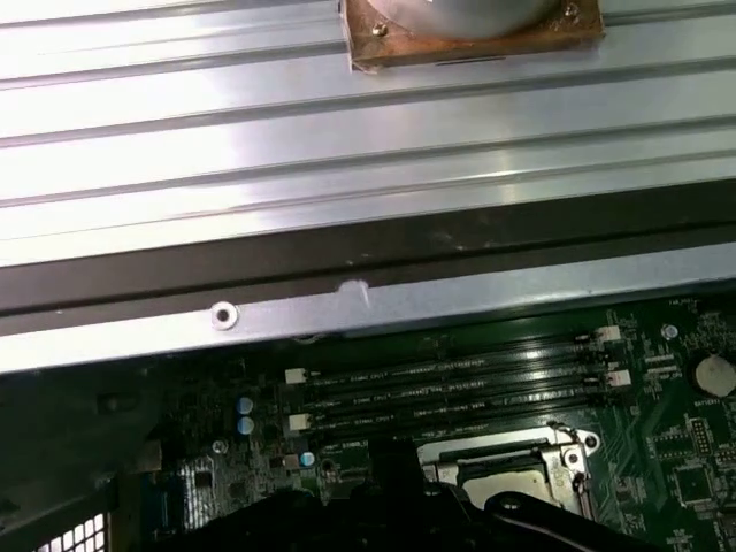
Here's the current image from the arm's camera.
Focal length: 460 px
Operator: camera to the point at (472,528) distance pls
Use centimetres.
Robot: ~9.6 cm
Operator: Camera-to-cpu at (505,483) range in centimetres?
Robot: ~20.7 cm
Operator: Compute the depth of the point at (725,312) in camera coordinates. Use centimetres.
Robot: ~23.2 cm
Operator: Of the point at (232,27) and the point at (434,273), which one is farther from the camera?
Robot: the point at (232,27)
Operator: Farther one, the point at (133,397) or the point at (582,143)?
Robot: the point at (582,143)
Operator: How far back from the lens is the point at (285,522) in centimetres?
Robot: ~9.8 cm
